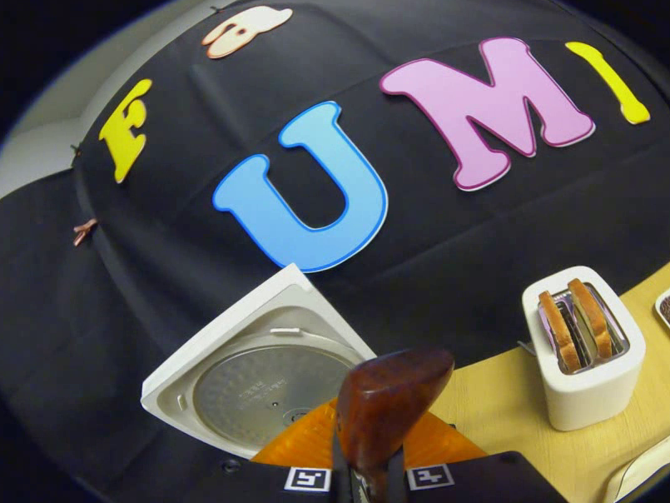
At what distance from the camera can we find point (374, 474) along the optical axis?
0.066 metres

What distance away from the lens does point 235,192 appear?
1.638 ft

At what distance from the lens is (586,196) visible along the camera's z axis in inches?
13.30

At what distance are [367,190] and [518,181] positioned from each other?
27.6cm

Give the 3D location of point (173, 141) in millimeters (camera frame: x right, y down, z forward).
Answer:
(-369, -287, 474)

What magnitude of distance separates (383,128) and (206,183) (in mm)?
370

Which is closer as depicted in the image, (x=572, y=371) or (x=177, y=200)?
(x=572, y=371)

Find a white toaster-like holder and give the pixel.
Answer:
[586, 350]

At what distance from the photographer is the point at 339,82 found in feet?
1.316

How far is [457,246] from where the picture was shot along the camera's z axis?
0.448m

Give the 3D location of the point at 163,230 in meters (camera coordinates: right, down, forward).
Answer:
(-0.412, -0.068, 0.546)

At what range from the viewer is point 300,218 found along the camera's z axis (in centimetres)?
50.0

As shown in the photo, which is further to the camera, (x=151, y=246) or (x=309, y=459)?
(x=151, y=246)

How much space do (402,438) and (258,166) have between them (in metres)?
0.510

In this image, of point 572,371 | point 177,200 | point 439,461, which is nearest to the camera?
point 439,461

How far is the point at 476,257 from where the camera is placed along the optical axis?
44.4 centimetres

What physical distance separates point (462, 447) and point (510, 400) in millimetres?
383

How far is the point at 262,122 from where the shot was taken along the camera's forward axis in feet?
1.470
